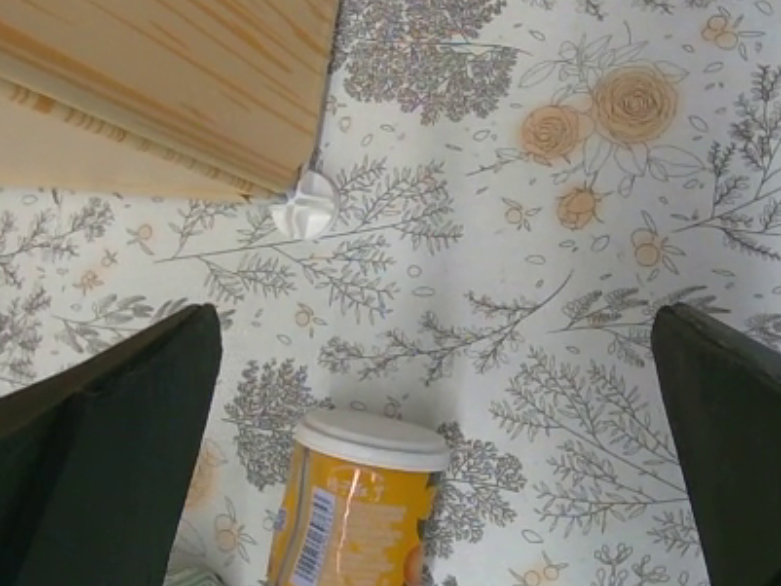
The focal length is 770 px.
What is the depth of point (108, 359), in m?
0.115
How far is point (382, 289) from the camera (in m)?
0.375
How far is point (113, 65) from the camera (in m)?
0.248
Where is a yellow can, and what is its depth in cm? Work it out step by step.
Pixel: (367, 470)
Edge pixels: (282, 507), (423, 538)
Size in pixels = √((423 - 282)² + (538 - 507)²) = 144 px
Actual size ≈ 5.9 cm
Distance from the camera = focal length · actual size / size in pixels = 770 · 5.9 / 144 = 31.5 cm
